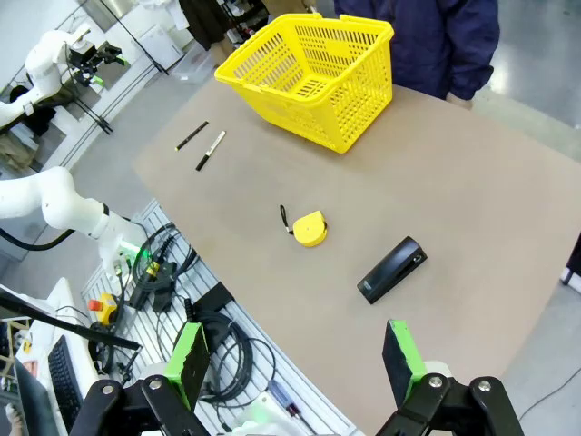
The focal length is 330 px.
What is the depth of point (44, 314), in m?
0.566
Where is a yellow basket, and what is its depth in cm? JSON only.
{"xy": [313, 73], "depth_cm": 82.5}
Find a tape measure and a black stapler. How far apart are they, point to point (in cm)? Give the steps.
Tape measure: pixel (310, 229), depth ≈ 59.3 cm
Black stapler: pixel (408, 254), depth ≈ 46.4 cm
Offset in the image plane ≈ 14.5 cm
Depth offset = 59.3 - 46.4 = 12.9 cm
Total distance = √(offset in the image plane² + depth offset²) = √(14.5² + 12.9²) = 19.4 cm
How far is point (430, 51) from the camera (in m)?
0.639
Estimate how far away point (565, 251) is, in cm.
39.3
